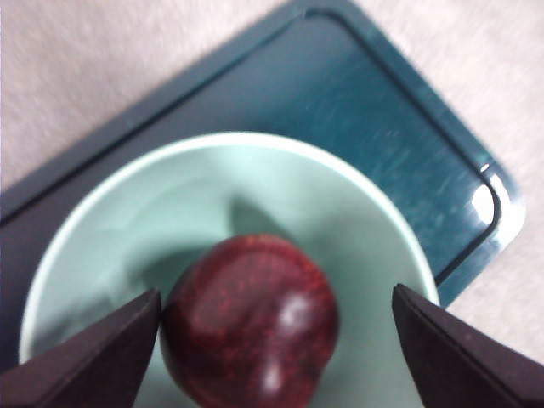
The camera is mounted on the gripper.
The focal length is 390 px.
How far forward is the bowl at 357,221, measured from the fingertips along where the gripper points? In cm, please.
Approximately 2.3 centimetres.
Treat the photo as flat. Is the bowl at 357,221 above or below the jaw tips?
In the photo, the bowl at 357,221 is above the jaw tips.
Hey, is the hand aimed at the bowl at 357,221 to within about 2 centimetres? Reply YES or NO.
NO
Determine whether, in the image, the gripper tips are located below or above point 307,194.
The gripper tips appear below point 307,194 in the image.
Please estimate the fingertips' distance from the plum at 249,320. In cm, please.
Something like 1.7 centimetres.
